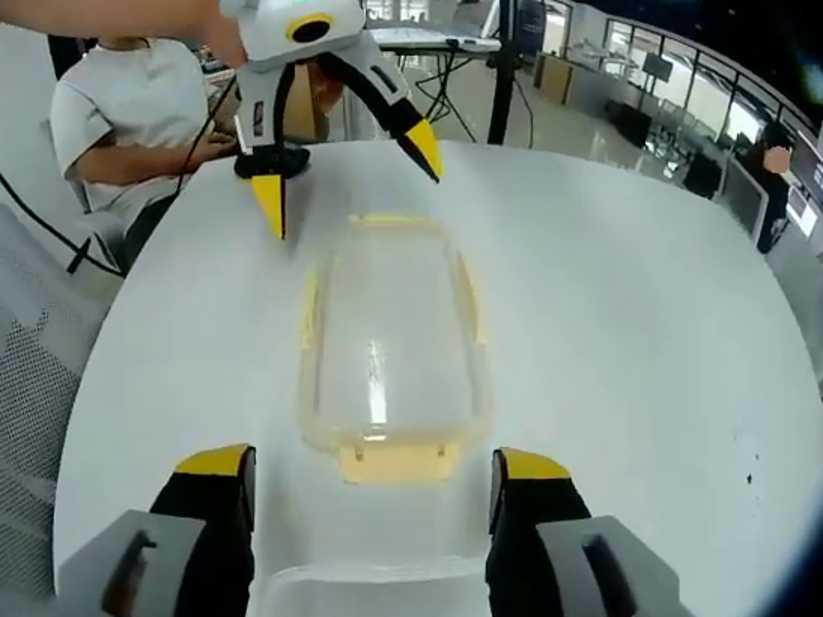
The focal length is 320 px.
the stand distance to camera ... 0.487 m.
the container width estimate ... 0.115 m.
